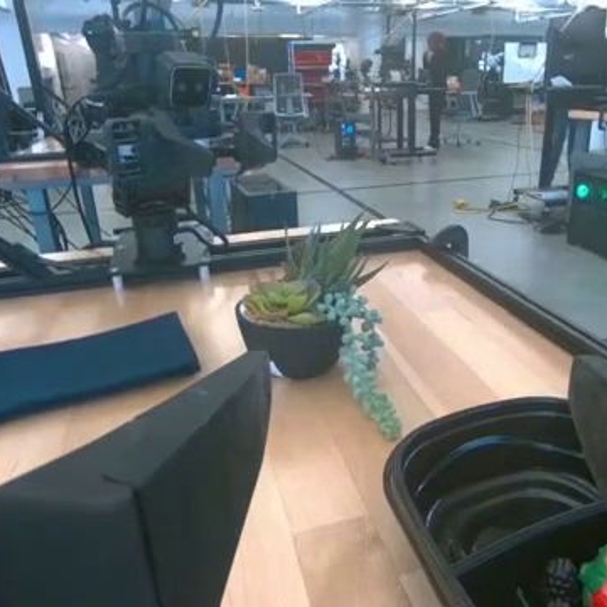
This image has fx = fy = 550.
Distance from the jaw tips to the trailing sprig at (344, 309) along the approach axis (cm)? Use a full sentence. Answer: The trailing sprig at (344, 309) lies ahead of the gripper tips, along the gripper axis, by 32.9 centimeters.
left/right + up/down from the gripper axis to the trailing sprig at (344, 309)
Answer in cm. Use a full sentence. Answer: It's 3.1 centimeters to the left and 10.9 centimeters down in the gripper's frame.
